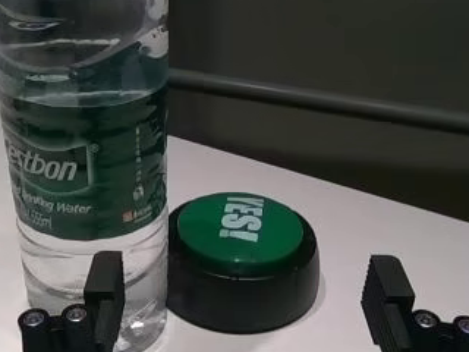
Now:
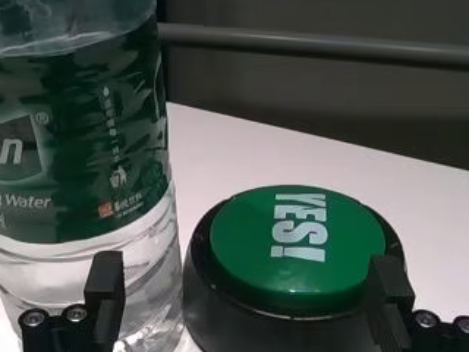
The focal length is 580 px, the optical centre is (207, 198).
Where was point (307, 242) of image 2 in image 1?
[246, 228]
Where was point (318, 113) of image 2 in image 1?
[288, 145]
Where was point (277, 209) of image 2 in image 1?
[227, 206]
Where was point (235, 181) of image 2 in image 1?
[201, 190]
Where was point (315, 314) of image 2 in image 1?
[247, 277]
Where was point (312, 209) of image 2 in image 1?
[252, 207]
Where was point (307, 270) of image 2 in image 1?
[244, 248]
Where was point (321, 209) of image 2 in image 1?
[259, 208]
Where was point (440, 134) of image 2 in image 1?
[396, 169]
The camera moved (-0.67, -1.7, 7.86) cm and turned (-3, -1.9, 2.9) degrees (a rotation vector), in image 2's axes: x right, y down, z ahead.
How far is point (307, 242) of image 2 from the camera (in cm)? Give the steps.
Match in image 1: (246, 228)
Lens distortion: small
With the camera's turn undone = (246, 228) rotated by (3, 1.9, -2.9) degrees = (266, 195)
Disparity in y = 195 − 242 = -47 px
Pixels from centre = 195 − 198 = -3 px
Depth = (focal length × move down − pixels from centre × move ahead) / disparity = (580 × (-1.7) − (-3) × 7.86) / (-47) = (-986 − (-23.58)) / (-47) = -962.42 / (-47) = 20.5 cm
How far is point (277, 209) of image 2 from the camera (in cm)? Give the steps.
Match in image 1: (227, 206)
Lens distortion: small
With the camera's turn undone = (227, 206) rotated by (3, 1.9, -2.9) degrees = (246, 174)
Disparity in y = 174 − 209 = -35 px
Pixels from centre = 174 − 198 = -24 px
Depth = (focal length × move down − pixels from centre × move ahead) / disparity = (580 × (-1.7) − (-24) × 7.86) / (-35) = (-986 − (-188.64)) / (-35) = -797.36 / (-35) = 22.8 cm
